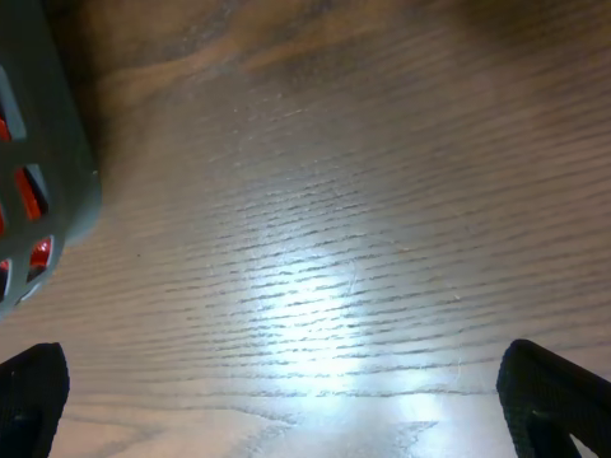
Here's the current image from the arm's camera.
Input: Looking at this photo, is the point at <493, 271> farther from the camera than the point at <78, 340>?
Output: no
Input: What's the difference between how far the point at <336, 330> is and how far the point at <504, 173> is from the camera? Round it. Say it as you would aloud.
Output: four centimetres
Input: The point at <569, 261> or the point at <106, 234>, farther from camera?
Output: the point at <106, 234>
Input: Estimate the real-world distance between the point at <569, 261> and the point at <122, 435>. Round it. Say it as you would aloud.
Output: twenty-seven centimetres
